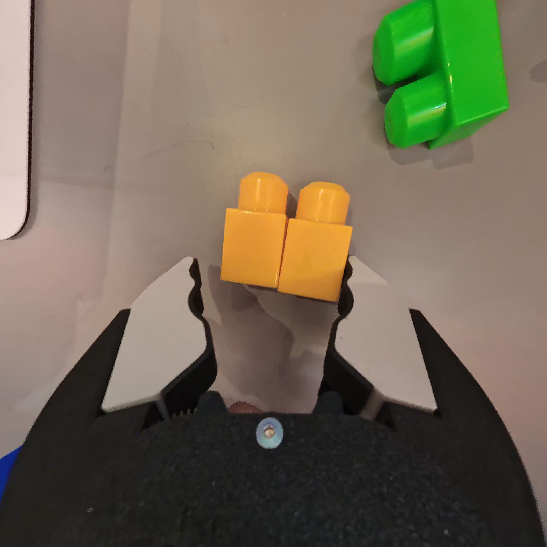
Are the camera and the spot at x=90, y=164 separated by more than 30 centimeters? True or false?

false

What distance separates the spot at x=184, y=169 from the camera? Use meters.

The spot at x=184, y=169 sits about 0.149 meters away.

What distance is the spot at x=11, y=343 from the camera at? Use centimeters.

Somewhere near 19.1 centimeters.

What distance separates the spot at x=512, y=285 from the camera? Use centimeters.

The camera is 13.1 centimeters from the spot at x=512, y=285.

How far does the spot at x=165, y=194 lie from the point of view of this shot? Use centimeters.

15.4 centimeters from the camera.

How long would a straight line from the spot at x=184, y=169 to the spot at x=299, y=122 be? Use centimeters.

approx 7.7 centimeters

